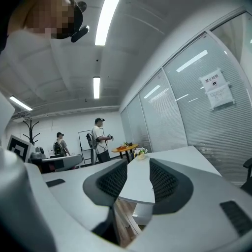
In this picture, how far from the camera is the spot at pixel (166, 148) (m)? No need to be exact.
1.6 meters
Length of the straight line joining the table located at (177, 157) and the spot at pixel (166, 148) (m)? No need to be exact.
0.9 meters
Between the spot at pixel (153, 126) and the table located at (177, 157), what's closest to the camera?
the table located at (177, 157)
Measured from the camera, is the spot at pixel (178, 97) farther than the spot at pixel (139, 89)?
no
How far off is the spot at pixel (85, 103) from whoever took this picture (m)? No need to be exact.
4.1 meters
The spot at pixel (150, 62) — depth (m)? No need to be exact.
1.5 meters
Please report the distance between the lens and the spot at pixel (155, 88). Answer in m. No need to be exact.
1.6 meters
